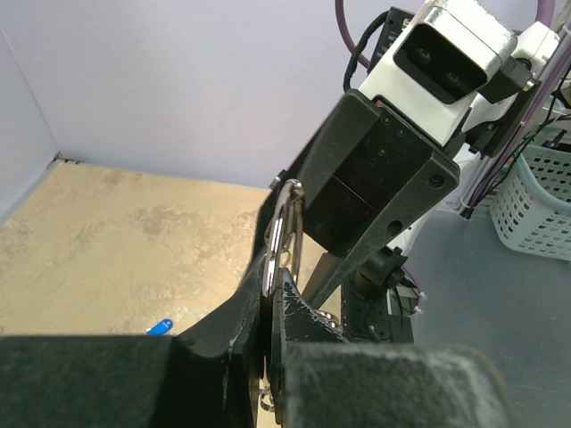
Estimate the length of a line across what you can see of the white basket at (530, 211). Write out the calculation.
Physical size: about 23.3 cm
Edges: (530, 146), (530, 253)
Size in pixels = 253 - 146 = 107 px
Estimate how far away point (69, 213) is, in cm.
74.4
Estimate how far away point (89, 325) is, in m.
0.579
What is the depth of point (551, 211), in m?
0.669
